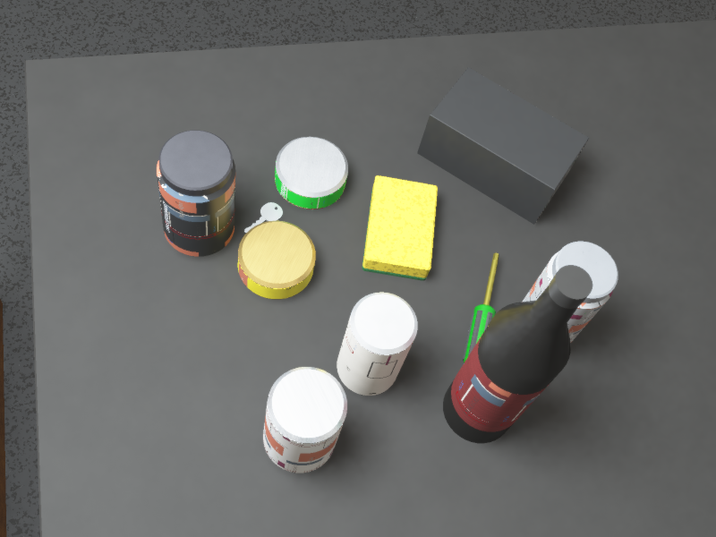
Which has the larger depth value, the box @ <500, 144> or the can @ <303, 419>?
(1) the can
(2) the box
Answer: 2
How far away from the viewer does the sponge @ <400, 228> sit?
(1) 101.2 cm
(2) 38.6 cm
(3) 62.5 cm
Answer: 1
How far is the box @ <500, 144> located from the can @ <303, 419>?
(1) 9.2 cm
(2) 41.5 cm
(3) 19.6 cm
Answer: 2
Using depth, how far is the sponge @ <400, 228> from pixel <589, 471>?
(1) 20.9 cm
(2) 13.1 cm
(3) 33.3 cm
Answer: 3
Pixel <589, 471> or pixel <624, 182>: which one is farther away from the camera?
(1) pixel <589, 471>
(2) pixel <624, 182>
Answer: 2
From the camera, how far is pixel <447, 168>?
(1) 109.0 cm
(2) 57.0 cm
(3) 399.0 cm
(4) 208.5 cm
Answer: 1
